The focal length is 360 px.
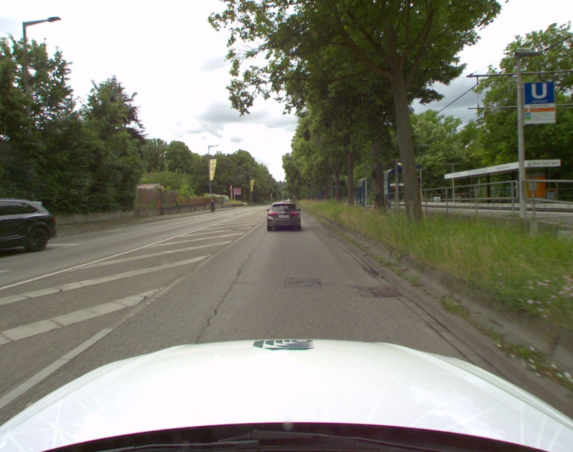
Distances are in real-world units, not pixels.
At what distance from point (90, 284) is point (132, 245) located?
6184 mm

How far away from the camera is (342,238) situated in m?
13.5

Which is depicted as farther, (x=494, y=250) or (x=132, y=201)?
(x=132, y=201)

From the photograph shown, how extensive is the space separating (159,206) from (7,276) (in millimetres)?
32911

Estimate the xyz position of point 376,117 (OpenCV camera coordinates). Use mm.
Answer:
(3837, -4654, 15564)

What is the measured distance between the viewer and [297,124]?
22.1 meters

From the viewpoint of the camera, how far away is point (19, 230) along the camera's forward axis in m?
11.2

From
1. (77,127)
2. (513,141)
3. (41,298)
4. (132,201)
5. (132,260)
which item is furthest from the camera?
(132,201)

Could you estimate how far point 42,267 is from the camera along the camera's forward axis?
8.43m

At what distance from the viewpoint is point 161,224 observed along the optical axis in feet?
84.2

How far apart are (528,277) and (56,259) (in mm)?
10676

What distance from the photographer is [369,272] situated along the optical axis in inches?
308

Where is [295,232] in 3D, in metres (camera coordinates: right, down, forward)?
(0.42, 0.27, 18.05)

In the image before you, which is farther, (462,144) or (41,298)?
(462,144)

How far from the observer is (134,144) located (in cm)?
3122

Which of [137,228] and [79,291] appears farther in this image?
[137,228]

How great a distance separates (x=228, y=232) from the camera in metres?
18.0

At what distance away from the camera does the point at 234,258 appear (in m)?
9.47

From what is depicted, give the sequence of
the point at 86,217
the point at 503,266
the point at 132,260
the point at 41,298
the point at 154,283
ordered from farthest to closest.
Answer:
1. the point at 86,217
2. the point at 132,260
3. the point at 154,283
4. the point at 41,298
5. the point at 503,266

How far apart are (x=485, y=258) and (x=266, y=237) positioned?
11028 millimetres

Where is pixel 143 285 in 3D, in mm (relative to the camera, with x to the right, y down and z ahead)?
(-2553, 1034, 6494)

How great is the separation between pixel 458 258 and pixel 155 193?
120 ft

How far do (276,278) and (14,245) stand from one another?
908cm
